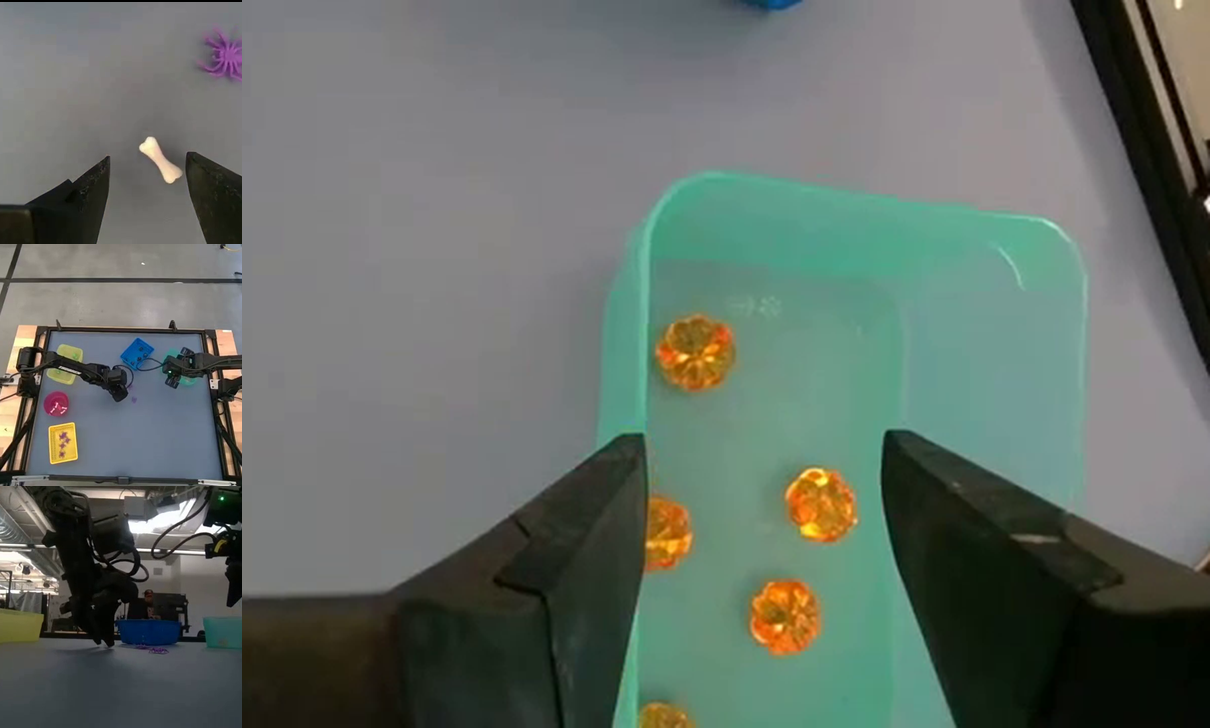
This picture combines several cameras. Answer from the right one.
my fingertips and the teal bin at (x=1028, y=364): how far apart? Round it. 11 centimetres
